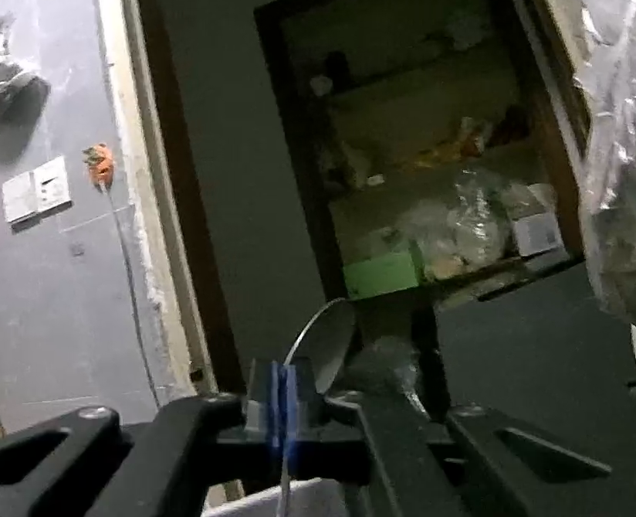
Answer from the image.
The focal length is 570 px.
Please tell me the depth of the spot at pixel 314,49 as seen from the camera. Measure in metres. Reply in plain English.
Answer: The spot at pixel 314,49 has a depth from the camera of 2.13 m.
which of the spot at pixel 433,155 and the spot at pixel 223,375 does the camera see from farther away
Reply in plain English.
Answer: Looking at the spot at pixel 433,155 and the spot at pixel 223,375, the one further back is the spot at pixel 433,155.
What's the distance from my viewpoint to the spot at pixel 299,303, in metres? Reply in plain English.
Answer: The z-distance from the camera to the spot at pixel 299,303 is 2.03 m.
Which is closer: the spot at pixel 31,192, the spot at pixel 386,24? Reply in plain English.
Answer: When the spot at pixel 31,192 and the spot at pixel 386,24 are compared by distance to the camera, the closer is the spot at pixel 31,192.
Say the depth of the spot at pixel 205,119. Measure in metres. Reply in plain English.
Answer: The camera sees the spot at pixel 205,119 at a depth of 2.14 m.
